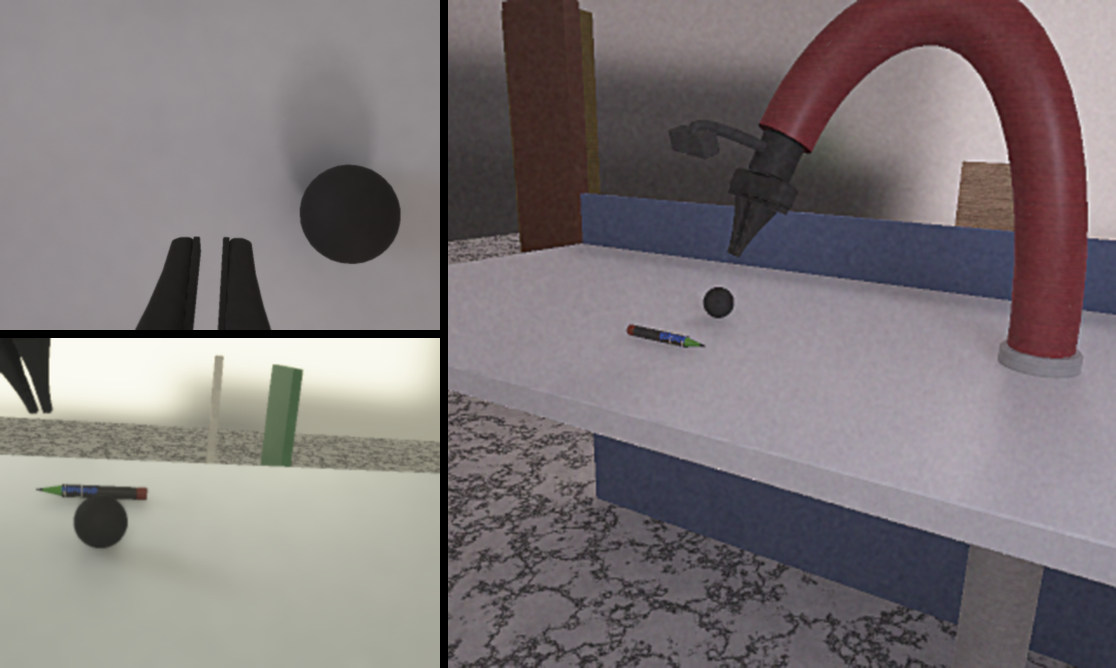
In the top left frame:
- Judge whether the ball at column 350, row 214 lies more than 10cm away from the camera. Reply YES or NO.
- YES
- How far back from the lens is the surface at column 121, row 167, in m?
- ~0.225m
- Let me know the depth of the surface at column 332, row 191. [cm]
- ~20.2cm
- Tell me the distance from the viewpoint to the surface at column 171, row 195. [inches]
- ~9.1in
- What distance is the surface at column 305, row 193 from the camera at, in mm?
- ~215mm
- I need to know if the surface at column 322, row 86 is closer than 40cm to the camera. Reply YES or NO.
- YES
